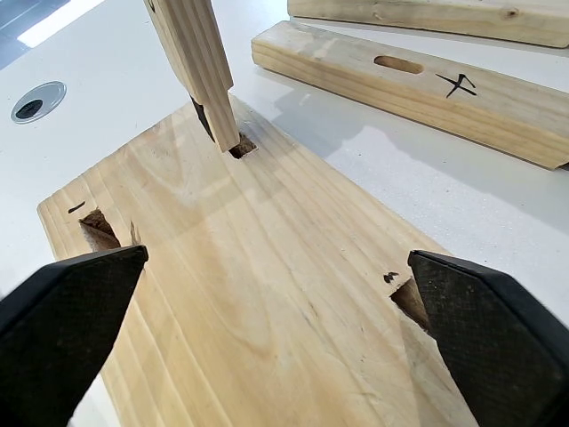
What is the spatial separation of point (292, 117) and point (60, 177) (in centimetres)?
18.6

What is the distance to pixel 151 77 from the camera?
0.254 meters

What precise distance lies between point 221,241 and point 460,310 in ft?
0.329

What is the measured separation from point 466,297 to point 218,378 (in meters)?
0.091

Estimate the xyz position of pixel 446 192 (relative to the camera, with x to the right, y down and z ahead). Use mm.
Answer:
(90, -22, 151)

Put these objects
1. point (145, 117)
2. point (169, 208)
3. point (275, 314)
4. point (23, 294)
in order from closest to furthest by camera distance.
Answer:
1. point (23, 294)
2. point (275, 314)
3. point (169, 208)
4. point (145, 117)

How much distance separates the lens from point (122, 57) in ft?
0.915

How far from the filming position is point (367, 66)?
0.177 m

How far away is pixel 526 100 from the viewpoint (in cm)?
14.1

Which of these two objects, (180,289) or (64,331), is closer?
(64,331)

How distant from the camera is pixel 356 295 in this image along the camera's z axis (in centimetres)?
11.1

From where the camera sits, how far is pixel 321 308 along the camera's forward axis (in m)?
0.111

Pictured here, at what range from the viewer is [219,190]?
148 millimetres

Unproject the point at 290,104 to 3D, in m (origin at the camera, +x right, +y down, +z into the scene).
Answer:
(0.004, -0.098, 0.206)

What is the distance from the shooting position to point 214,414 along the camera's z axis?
0.101 meters

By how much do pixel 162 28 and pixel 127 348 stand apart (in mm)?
142

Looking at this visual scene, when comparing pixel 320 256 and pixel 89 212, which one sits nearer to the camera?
pixel 320 256

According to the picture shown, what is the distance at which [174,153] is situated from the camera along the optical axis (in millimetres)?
165

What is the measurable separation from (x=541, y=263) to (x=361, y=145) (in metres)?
0.112

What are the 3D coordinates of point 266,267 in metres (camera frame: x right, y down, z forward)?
(-0.008, 0.016, 0.123)

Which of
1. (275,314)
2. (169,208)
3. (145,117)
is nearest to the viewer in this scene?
(275,314)
